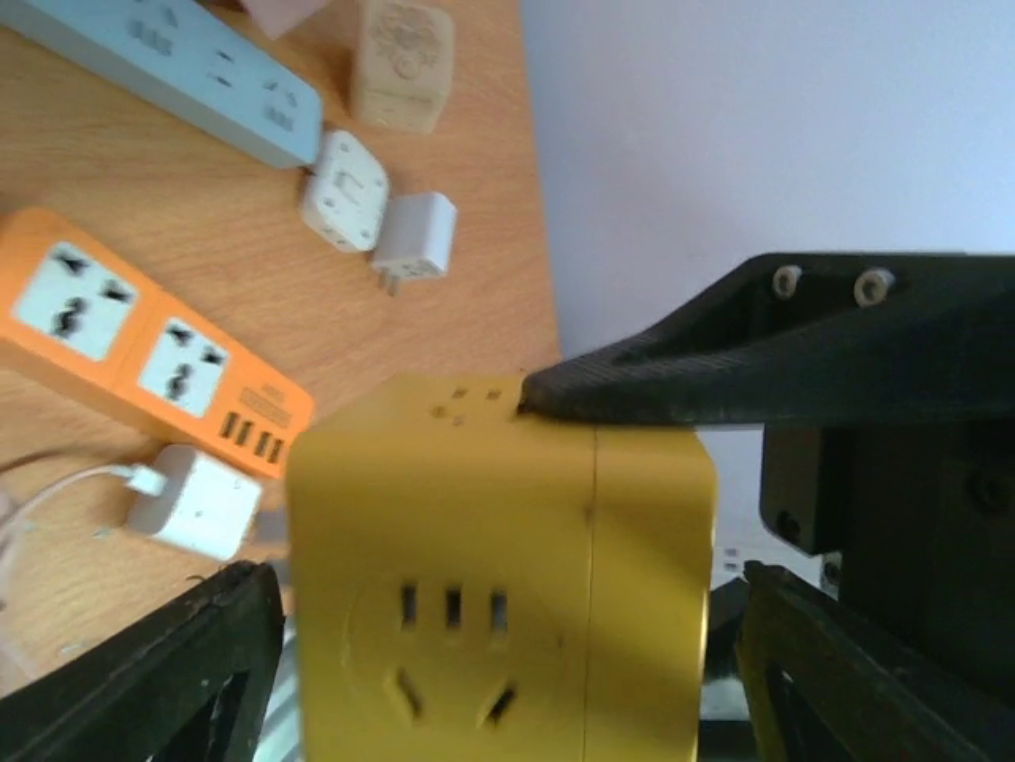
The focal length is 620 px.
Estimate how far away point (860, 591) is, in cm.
12.7
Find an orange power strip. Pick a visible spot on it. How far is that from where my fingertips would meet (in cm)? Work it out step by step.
Where the fingertips would meet: pixel (506, 596), depth ≈ 9.5 cm
Orange power strip: pixel (89, 326), depth ≈ 22.9 cm
Forward = object depth - fingertip depth = 22.9 - 9.5 = 13.4 cm
Right of the fingertips ≈ -15.5 cm
Down from the fingertips ≈ -5.2 cm
Distance = √(forward² + right² + down²) = √(13.4² + (-15.5)² + (-5.2)²) = 21.1 cm
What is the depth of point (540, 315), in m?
0.692
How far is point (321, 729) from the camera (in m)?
0.090
